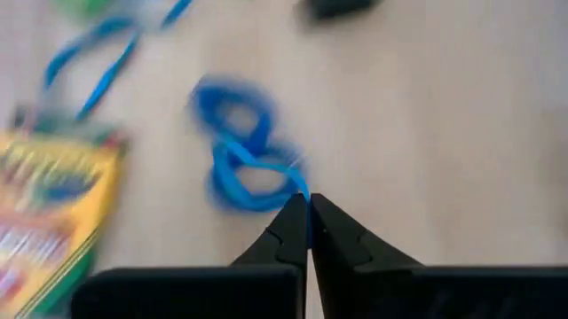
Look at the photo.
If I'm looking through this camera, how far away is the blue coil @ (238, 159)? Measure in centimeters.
approx. 18.6 cm

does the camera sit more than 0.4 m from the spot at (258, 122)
no

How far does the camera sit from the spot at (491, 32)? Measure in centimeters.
approx. 21.5 cm

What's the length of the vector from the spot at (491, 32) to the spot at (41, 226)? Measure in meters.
approx. 0.329 m

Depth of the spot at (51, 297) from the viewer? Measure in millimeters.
approx. 160 mm

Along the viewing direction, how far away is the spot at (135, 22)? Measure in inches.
approx. 7.6 in

